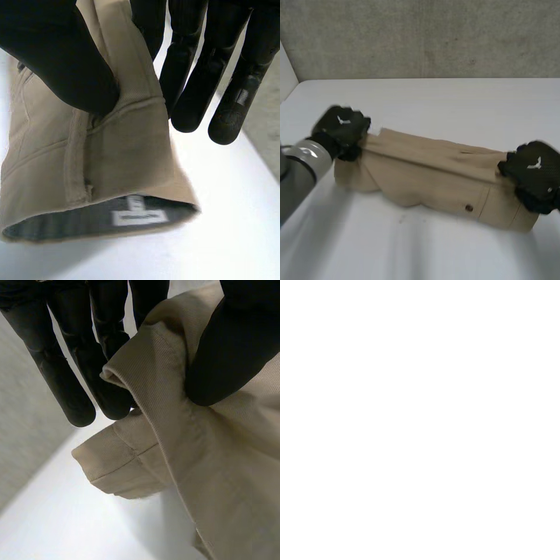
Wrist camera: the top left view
The distance from the camera to the point at (264, 79) is six hundred eighty-one millimetres.
Looking through the camera, the point at (47, 269) is about one hundred eighty-seven millimetres away.
The point at (257, 205) appears at a camera distance of four hundred sixty-two millimetres.
